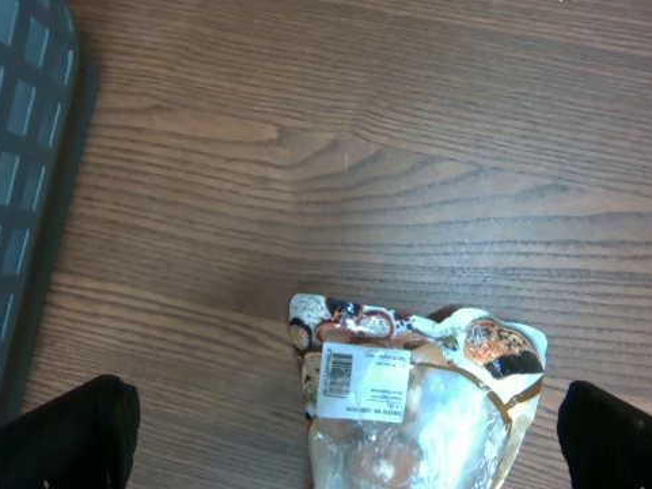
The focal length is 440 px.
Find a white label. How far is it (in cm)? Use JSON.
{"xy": [363, 372], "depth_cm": 24.2}
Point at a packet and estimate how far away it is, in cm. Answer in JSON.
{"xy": [420, 386], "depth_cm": 24.6}
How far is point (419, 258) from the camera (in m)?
0.278
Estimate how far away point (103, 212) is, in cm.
28.8
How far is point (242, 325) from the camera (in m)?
0.280
